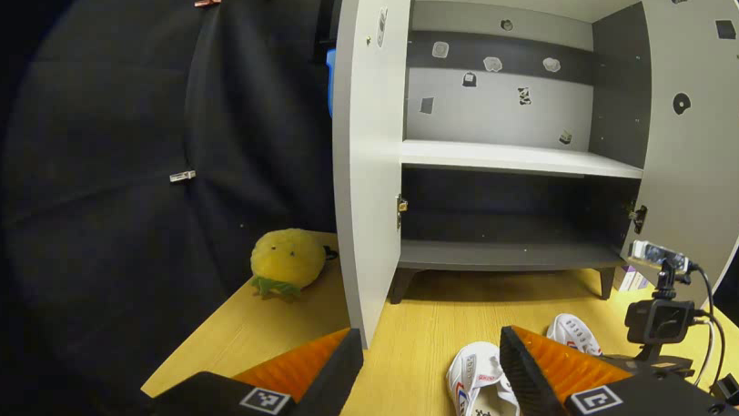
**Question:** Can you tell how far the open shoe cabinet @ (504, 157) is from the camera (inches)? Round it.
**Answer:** Approximately 17 inches.

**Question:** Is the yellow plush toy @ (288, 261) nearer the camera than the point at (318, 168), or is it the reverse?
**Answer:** The yellow plush toy @ (288, 261), by the look of it.

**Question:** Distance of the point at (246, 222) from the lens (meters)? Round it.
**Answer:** Approximately 0.97 meters.

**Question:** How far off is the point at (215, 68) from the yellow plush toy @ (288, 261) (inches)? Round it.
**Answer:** approx 31 inches

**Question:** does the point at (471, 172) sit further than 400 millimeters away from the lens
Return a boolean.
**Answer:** True

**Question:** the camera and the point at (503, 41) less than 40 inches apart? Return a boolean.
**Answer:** True

